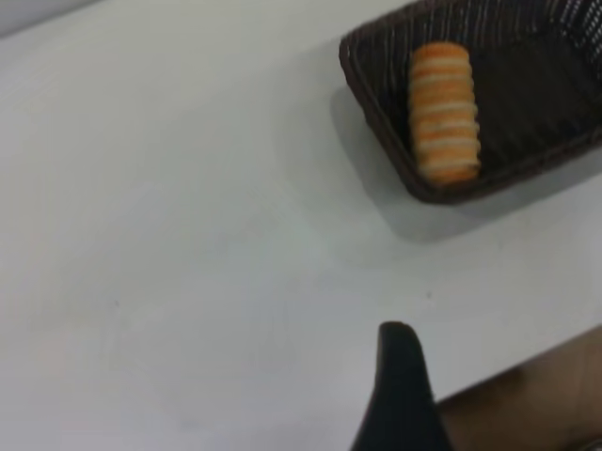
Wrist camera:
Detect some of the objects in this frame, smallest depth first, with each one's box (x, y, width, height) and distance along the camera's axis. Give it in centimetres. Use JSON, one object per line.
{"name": "bread roll", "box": [408, 42, 73, 143], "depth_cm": 53.2}
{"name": "dark brown wicker basket", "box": [340, 0, 262, 204], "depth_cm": 61.6}

